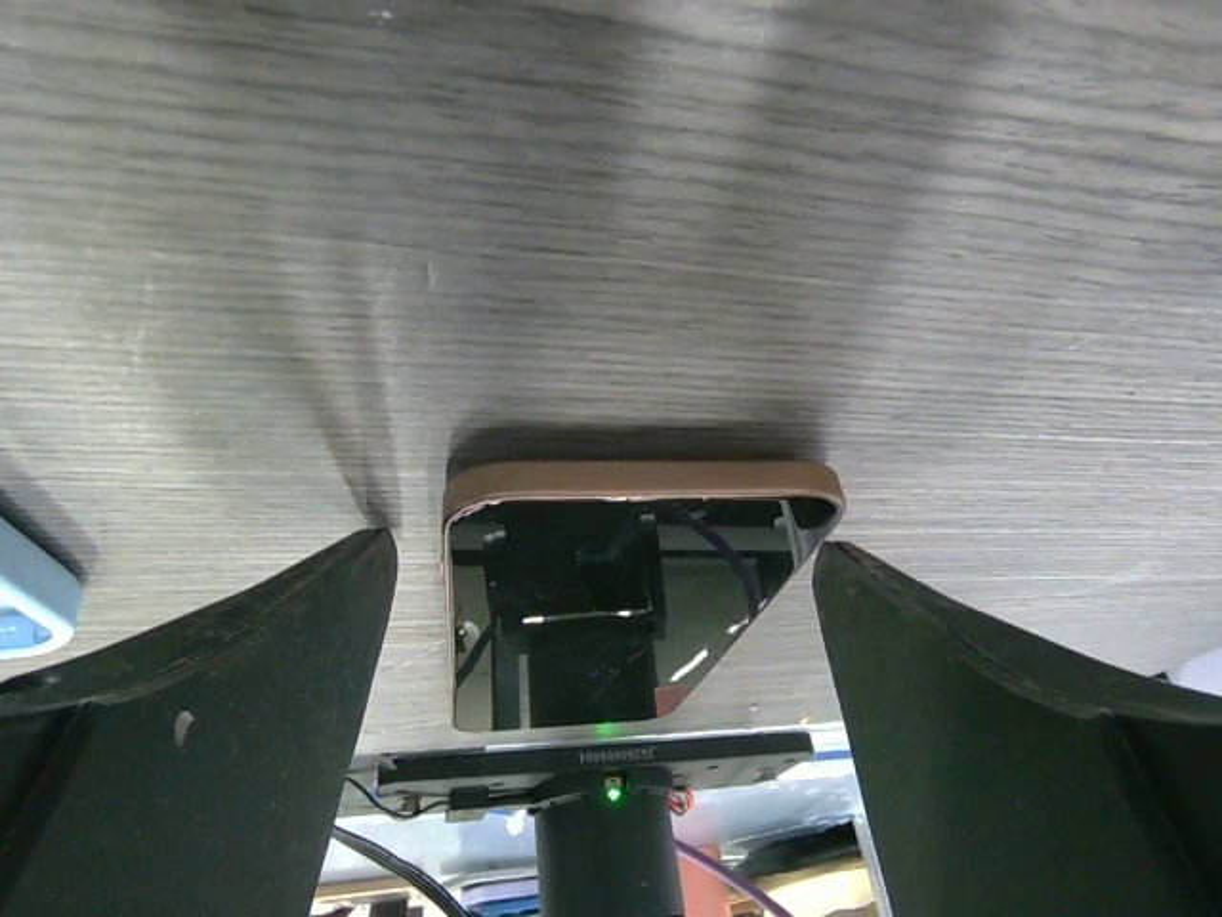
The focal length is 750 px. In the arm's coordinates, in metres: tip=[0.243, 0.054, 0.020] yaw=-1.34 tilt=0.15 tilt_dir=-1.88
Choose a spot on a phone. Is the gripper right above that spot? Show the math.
Phone: at (604, 581)
Where the gripper would land: (599, 548)
Offset right in the picture: about 0.001 m
Offset up in the picture: about -0.010 m
Picture right, in the arm's axes = (cos(yaw), sin(yaw)) = (cos(-1.34), sin(-1.34)) = (0.229, -0.973)
Picture up, in the arm's axes = (-sin(yaw), cos(yaw)) = (0.973, 0.229)
Move = offset right * picture right + offset up * picture up = 0.001 * (0.229, -0.973) + (-0.010) * (0.973, 0.229) = (-0.010, -0.003) m
Target = tip + move = (0.243, 0.054) + (-0.010, -0.003) = (0.233, 0.051) m
Length of the move = sqrt((-0.010)^2 + (-0.003)^2) = 0.010 m
Lined up (within 0.02 m)? 0.010 < 0.02, so yes
